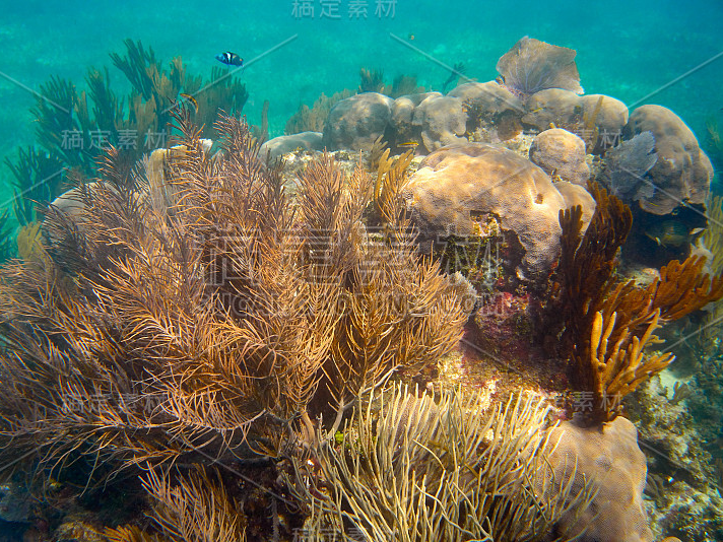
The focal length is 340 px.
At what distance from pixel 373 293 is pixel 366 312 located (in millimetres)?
171

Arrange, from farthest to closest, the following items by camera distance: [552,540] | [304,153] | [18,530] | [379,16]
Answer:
[379,16]
[304,153]
[18,530]
[552,540]

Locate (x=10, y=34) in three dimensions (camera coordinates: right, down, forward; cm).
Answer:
(-2645, -1785, 2398)

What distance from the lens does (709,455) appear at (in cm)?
400

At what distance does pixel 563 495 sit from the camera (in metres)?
2.13

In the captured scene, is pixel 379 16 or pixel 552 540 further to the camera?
pixel 379 16

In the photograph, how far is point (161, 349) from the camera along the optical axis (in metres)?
2.33

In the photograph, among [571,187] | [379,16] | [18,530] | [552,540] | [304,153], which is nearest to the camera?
[552,540]

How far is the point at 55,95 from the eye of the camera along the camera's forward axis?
10332 millimetres

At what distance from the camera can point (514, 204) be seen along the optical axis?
3630mm

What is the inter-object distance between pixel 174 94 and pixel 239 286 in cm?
1178

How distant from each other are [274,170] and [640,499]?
13.9ft

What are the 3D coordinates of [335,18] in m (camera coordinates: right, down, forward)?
(-3.13, -29.41, 39.17)

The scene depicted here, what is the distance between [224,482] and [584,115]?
8.39 m

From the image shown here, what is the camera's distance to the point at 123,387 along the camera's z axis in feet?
7.68

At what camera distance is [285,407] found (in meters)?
2.29

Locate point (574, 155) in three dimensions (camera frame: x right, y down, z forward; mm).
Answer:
(3112, -1697, 5137)

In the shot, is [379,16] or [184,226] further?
[379,16]

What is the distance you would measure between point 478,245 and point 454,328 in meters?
1.11

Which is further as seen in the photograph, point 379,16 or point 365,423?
point 379,16

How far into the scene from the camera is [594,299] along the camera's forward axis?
3.09 m

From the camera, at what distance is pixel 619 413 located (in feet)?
9.40

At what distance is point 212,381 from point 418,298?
165 cm
